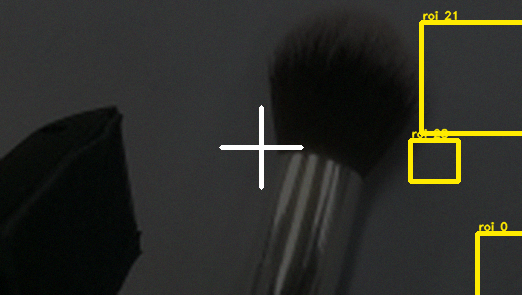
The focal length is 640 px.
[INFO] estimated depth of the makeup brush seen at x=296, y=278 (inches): 5.2
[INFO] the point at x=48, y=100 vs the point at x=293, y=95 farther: point at x=48, y=100
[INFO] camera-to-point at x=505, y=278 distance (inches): 5.5
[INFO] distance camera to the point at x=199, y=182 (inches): 6.3
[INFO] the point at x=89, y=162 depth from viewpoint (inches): 3.7
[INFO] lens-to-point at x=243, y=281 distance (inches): 5.9
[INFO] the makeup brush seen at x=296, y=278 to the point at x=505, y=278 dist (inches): 2.0
